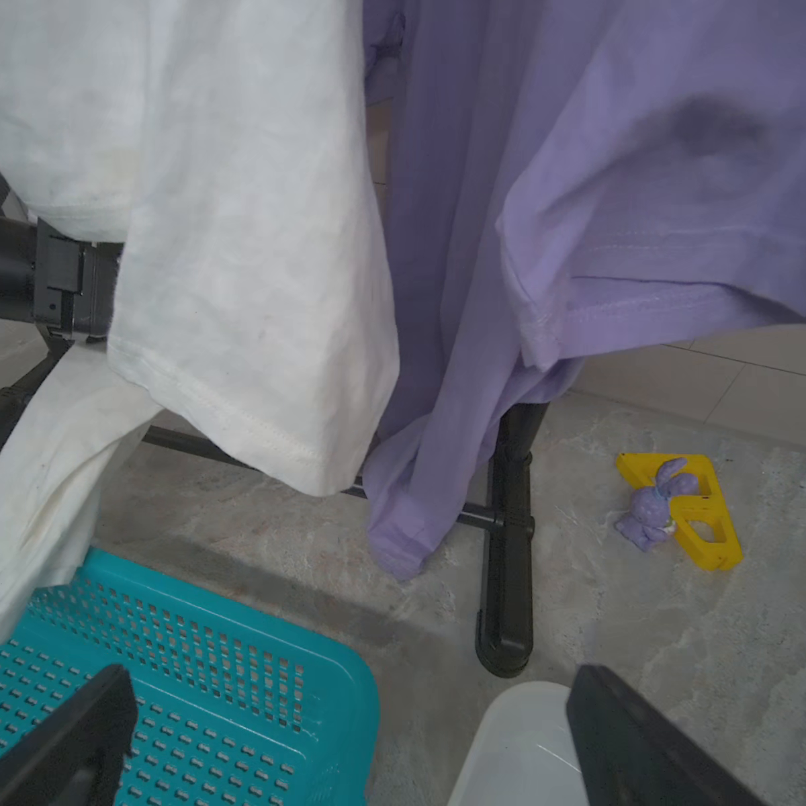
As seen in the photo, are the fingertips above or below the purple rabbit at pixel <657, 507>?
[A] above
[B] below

B

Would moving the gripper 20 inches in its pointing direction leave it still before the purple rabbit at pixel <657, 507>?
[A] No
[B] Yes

A

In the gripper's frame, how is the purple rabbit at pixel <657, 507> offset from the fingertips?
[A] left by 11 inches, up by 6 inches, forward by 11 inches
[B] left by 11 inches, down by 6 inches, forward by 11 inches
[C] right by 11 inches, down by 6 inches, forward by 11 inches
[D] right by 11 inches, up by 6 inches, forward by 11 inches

C

